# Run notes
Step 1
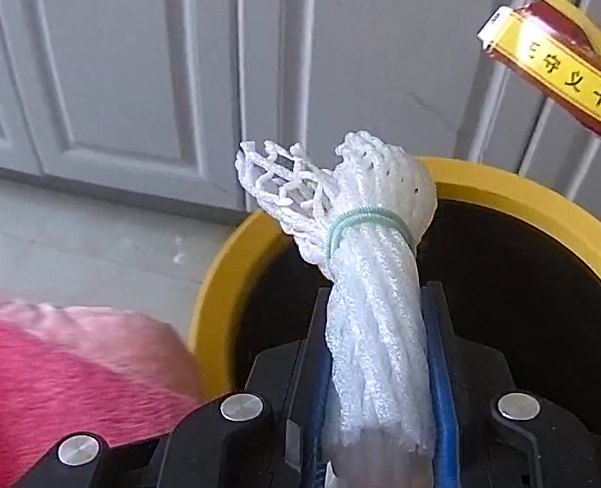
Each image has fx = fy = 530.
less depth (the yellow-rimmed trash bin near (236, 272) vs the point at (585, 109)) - the point at (585, 109)
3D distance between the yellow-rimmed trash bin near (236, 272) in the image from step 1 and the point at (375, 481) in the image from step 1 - 8.2 inches
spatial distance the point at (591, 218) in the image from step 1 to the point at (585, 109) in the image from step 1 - 6.9 inches
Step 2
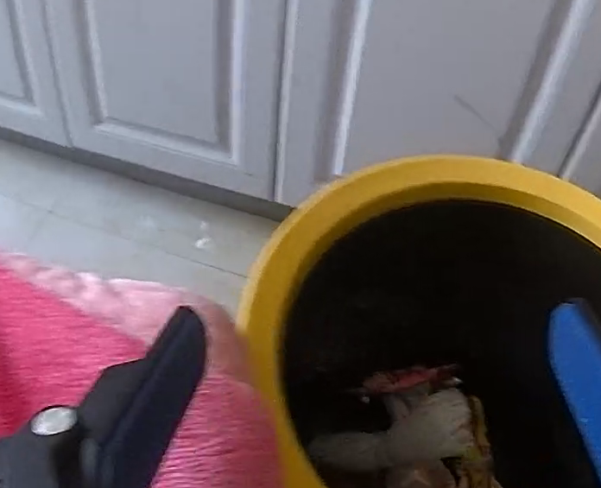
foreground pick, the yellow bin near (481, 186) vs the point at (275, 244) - the point at (275, 244)
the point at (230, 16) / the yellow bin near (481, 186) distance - 17.4 inches
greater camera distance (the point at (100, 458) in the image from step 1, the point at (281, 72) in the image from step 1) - the point at (281, 72) in the image from step 1
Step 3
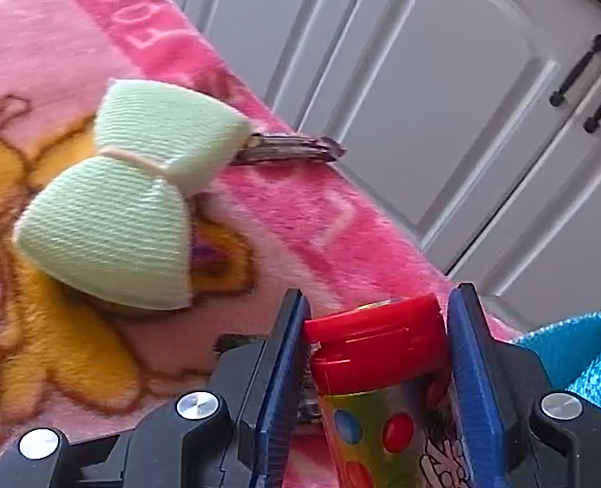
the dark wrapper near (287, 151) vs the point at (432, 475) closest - the point at (432, 475)
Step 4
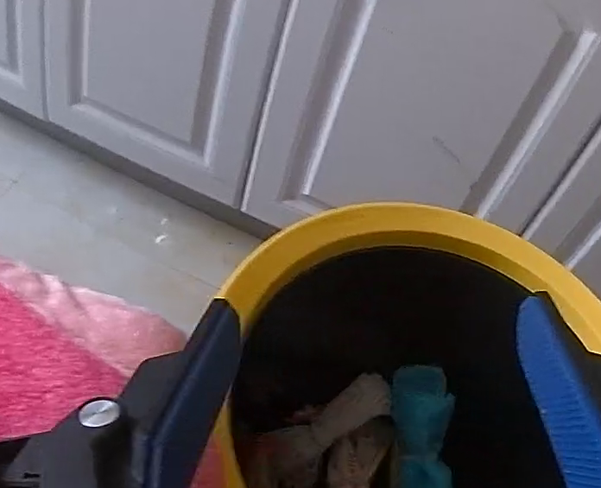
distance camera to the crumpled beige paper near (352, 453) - 17.1 inches
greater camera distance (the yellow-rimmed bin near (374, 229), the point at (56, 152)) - the point at (56, 152)
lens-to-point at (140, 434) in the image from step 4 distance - 3.1 inches
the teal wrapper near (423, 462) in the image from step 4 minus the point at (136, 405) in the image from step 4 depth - 12.8 inches
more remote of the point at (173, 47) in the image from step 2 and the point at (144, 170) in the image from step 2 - the point at (144, 170) in the image from step 2
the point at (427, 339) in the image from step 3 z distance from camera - 4.2 inches
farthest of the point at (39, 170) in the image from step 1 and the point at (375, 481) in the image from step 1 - the point at (39, 170) in the image from step 1
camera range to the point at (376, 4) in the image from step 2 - 22.0 inches
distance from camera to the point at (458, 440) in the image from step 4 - 16.8 inches
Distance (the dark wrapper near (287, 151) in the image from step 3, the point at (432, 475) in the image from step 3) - 10.4 inches
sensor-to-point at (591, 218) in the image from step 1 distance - 12.2 inches
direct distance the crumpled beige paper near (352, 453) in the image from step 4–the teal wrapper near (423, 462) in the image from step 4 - 2.4 inches
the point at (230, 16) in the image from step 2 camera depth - 24.7 inches
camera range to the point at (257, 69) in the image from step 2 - 26.6 inches
